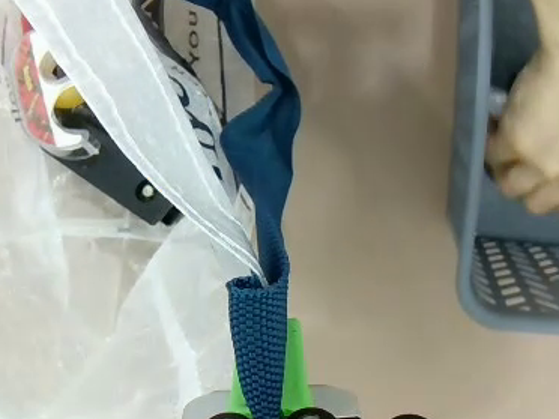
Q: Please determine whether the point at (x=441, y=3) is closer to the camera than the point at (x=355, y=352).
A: Yes.
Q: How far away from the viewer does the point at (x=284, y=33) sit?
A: Around 34.4 centimeters.
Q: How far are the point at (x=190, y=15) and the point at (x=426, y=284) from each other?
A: Around 24.1 centimeters.
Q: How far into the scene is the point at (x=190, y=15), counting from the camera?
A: Around 32.9 centimeters.
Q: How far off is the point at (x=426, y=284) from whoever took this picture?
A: Around 36.4 centimeters.
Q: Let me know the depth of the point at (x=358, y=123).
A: Around 35.0 centimeters.
